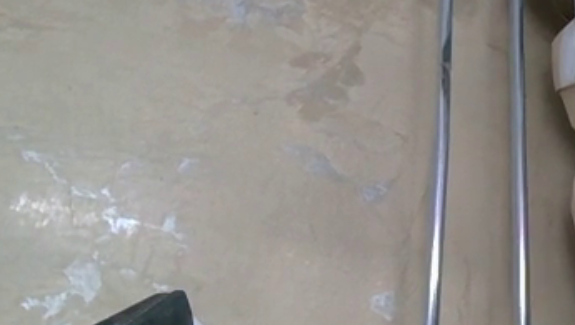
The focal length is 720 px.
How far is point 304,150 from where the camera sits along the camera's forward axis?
43.6 centimetres

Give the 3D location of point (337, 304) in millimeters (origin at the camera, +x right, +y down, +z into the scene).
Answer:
(28, 78, 396)

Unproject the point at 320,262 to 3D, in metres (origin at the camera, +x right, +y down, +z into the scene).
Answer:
(0.020, 0.056, 0.406)

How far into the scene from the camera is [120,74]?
432 millimetres

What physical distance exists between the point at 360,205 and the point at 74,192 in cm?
15.3

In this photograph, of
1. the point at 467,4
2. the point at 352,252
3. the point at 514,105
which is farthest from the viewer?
the point at 467,4

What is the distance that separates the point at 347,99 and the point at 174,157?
0.115 meters

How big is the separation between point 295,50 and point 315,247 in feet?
0.436

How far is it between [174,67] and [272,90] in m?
0.058

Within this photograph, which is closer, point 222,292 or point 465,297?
point 222,292

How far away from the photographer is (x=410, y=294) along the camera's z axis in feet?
1.340

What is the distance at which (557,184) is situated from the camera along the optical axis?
1.536 ft

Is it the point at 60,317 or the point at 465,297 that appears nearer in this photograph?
the point at 60,317

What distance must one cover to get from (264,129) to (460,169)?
12.8cm

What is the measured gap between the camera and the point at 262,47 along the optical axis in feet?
1.523

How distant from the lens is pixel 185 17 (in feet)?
1.511

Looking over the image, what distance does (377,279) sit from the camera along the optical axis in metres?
0.408

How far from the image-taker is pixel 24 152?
39.9 cm

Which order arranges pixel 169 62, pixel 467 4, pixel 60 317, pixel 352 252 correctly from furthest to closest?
pixel 467 4 > pixel 169 62 > pixel 352 252 > pixel 60 317

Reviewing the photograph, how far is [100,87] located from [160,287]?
0.393ft

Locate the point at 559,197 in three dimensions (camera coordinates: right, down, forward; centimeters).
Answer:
(18.4, 2.4, 46.4)

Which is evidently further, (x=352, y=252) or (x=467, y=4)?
(x=467, y=4)

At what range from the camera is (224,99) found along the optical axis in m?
0.440
